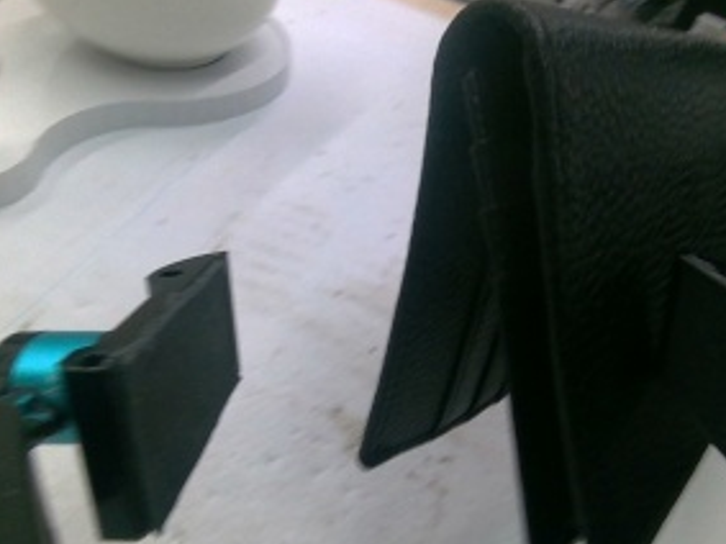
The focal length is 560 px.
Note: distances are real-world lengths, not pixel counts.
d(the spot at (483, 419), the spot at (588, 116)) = 15 cm.
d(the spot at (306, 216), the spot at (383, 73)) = 17 cm.
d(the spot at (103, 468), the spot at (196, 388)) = 2 cm.
